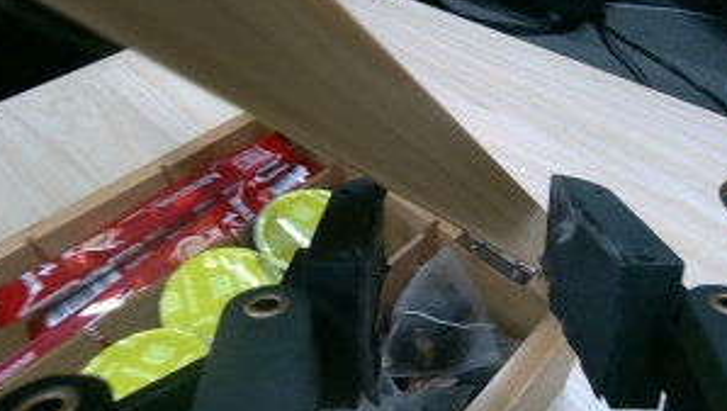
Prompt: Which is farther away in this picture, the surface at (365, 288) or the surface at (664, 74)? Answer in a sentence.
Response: It would be the surface at (664, 74).

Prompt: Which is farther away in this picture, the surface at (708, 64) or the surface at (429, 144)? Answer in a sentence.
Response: It would be the surface at (708, 64).

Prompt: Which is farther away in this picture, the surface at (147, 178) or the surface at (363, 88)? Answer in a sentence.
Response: It would be the surface at (147, 178).

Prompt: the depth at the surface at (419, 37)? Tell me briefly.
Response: 0.526 m from the camera.

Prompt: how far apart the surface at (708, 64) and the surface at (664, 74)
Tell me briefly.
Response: 0.165 m

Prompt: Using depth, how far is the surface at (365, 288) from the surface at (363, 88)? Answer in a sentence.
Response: It's about 0.029 m.

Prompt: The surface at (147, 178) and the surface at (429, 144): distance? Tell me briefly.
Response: approx 0.258 m

